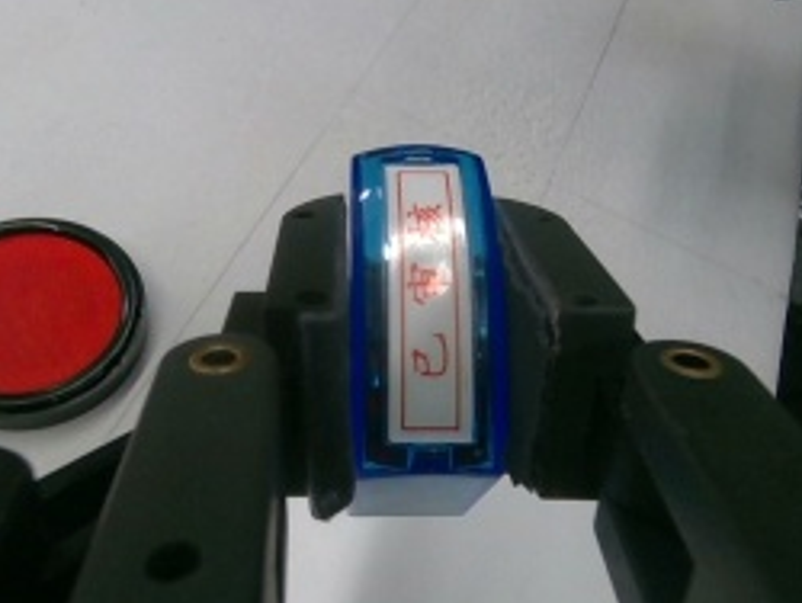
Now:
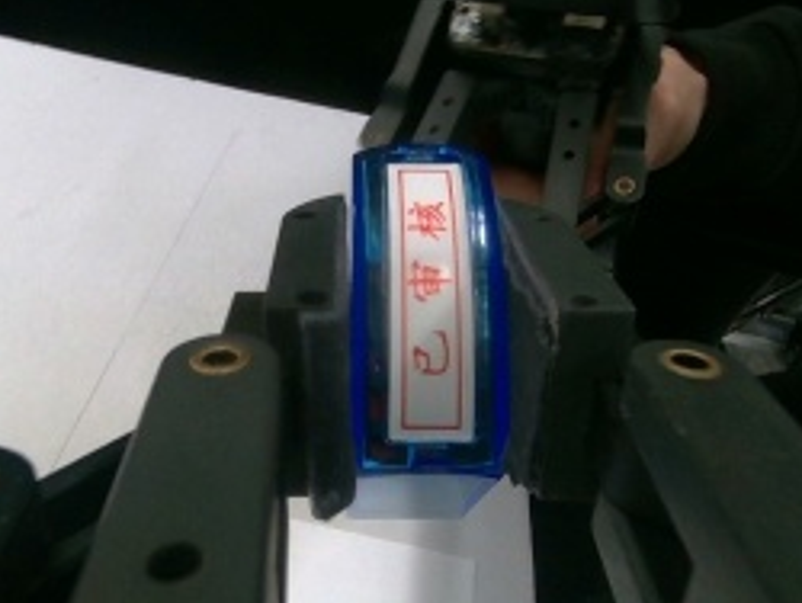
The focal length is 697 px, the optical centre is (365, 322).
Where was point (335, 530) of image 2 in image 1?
hidden
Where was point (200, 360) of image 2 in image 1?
on the gripper
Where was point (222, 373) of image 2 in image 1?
on the gripper
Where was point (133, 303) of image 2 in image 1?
[339, 90]
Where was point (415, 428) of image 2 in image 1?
moved
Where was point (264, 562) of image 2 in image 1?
on the gripper
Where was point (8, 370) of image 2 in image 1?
[192, 141]
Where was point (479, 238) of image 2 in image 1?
moved
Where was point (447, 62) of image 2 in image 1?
out of view
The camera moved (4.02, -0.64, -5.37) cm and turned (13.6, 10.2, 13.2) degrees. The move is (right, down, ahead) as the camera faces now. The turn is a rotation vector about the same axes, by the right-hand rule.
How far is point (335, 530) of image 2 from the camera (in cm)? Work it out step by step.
In image 1: hidden, so can't triangulate
Depth ~ 27.9 cm
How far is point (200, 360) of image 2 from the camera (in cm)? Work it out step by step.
In image 1: it moves with the camera, so can't triangulate
Depth ~ 7.8 cm
